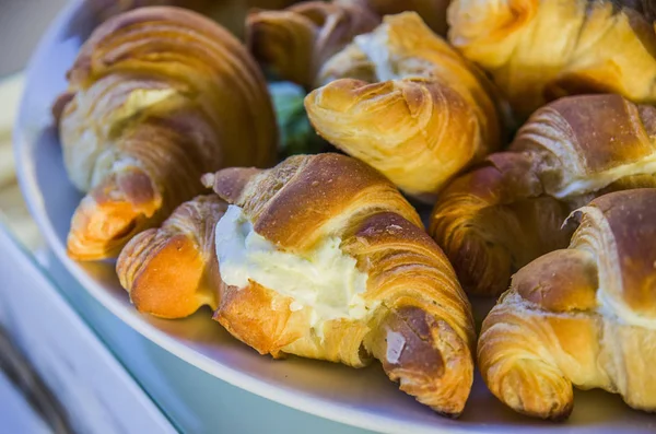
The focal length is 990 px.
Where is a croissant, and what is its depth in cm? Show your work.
Position in the image: (340, 276)
Edge pixels: (209, 175), (471, 374)
Apparent size = √((471 - 209)² + (374 - 175)²) = 329 px
Real size ≈ 9.5 cm
Depth = focal length × real size / apparent size = 990 × 9.5 / 329 = 28.6 cm
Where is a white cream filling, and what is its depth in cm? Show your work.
Position in the image: (292, 271)
Edge pixels: (215, 237), (371, 306)
Apparent size = √((371 - 215)² + (306 - 237)²) = 171 px
Real size ≈ 4.9 cm
Depth = focal length × real size / apparent size = 990 × 4.9 / 171 = 28.4 cm
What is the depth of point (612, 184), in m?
0.302
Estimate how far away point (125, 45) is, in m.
0.365
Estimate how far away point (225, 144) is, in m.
0.377
